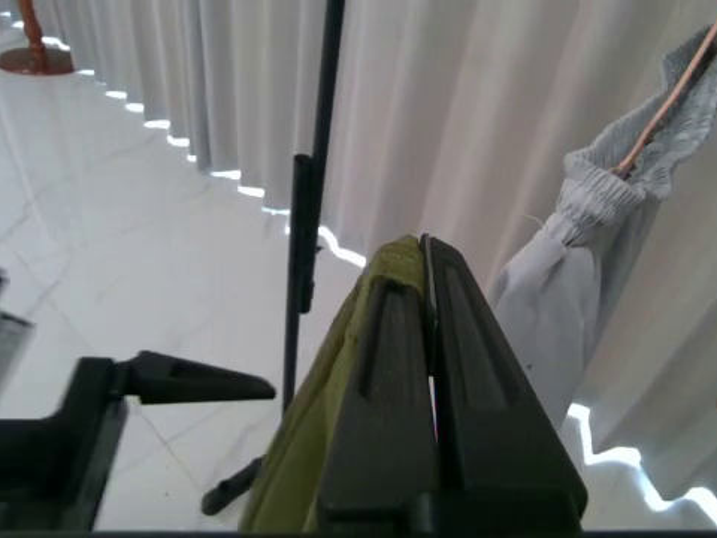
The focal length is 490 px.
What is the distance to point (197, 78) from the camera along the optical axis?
1.757 metres

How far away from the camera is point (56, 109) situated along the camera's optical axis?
2.135m

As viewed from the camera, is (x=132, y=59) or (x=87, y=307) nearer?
(x=87, y=307)

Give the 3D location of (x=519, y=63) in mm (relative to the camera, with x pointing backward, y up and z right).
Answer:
(-1031, 445, 348)

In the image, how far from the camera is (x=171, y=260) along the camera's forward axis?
1553mm

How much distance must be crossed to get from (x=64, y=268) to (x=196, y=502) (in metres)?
0.857

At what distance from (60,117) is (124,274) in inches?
42.13

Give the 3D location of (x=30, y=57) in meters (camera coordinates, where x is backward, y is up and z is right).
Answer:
(-2.415, 1.035, -1.602)

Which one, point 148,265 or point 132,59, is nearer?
point 148,265

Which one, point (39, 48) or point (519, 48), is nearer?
point (519, 48)

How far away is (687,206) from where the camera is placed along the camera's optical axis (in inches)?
35.58

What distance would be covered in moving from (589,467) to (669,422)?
0.747ft

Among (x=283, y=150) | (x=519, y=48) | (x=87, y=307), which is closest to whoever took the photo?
(x=519, y=48)

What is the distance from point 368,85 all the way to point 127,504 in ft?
3.774

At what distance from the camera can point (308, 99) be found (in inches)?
58.88

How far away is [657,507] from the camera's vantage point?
1.102 m

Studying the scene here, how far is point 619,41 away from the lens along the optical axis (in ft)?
2.896

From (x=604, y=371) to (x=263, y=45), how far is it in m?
1.359

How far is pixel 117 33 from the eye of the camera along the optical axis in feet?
6.665

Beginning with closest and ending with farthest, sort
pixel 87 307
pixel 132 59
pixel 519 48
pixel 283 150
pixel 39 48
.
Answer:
pixel 519 48
pixel 87 307
pixel 283 150
pixel 132 59
pixel 39 48

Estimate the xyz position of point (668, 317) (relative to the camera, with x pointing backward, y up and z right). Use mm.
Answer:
(-1012, -105, 669)

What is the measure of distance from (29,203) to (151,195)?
0.383m

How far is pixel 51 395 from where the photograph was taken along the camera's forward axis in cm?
115.1
